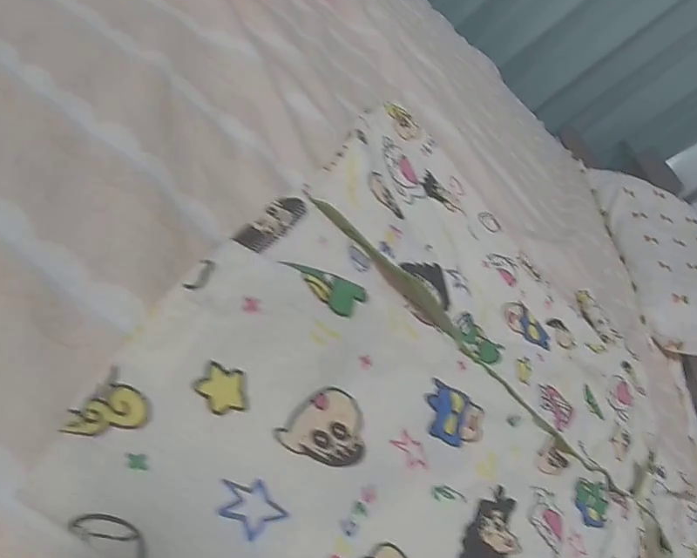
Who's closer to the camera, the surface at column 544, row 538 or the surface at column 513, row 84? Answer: the surface at column 544, row 538
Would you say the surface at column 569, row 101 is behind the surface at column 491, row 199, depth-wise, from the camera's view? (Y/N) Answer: Y
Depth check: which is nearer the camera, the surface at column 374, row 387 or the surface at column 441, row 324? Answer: the surface at column 374, row 387
